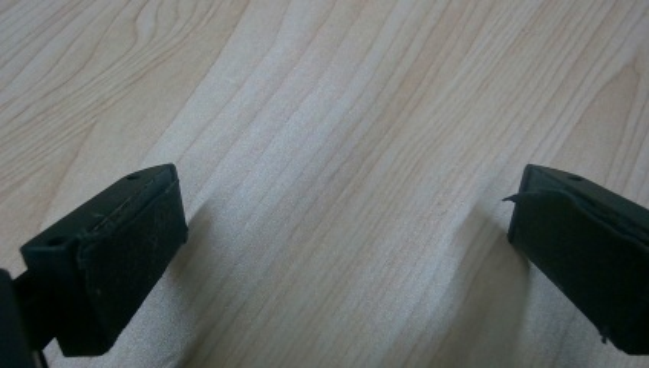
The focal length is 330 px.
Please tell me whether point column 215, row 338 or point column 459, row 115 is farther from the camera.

point column 459, row 115

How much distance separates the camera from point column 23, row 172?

102 millimeters

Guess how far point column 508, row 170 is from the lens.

103 millimeters

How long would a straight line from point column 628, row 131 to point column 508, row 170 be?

46 millimeters

